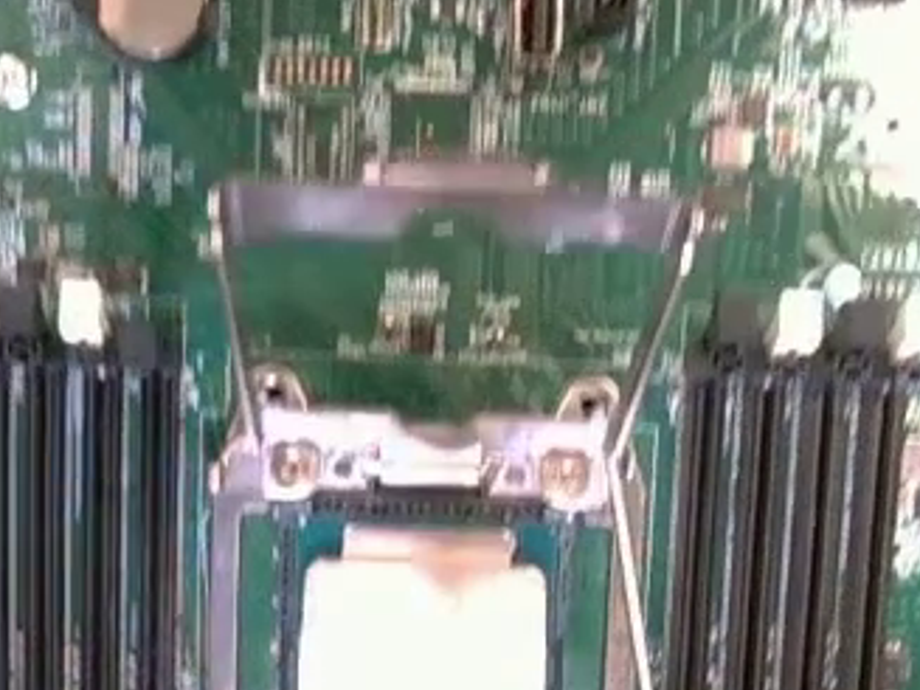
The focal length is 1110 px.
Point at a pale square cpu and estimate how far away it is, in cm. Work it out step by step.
Location: (426, 663)
Endpoints: (296, 684), (547, 684)
Apparent span = 547 - 296 = 251 px
Physical span ~ 4.3 cm
Distance = focal length * physical span / apparent span = 1110 * 4.3 / 251 = 19.0 cm
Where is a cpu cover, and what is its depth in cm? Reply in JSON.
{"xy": [324, 212], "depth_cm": 19.1}
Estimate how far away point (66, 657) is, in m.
0.198
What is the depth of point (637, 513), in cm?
19.3
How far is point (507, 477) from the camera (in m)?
0.189
